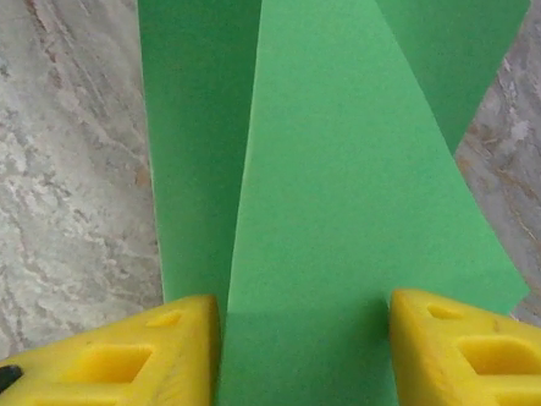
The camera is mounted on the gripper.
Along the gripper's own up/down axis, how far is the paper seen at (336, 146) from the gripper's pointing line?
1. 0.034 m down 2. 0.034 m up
2
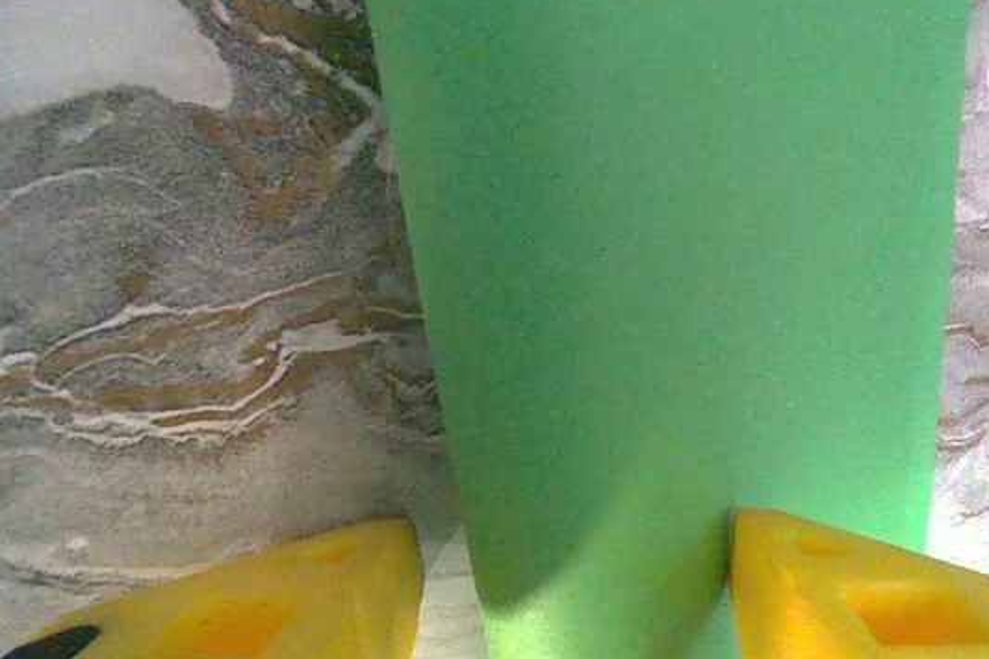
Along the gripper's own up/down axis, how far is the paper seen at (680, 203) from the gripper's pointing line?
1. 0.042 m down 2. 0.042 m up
2
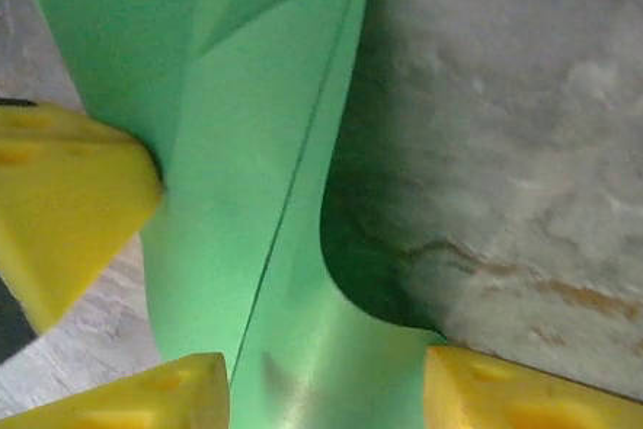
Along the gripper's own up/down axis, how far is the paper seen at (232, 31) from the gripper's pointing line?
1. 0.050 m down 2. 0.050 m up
2
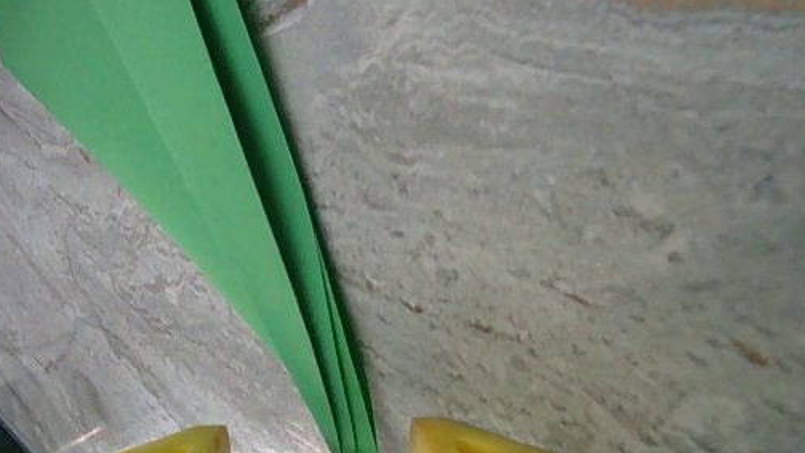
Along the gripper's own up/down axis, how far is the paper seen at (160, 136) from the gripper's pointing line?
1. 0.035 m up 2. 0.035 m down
1
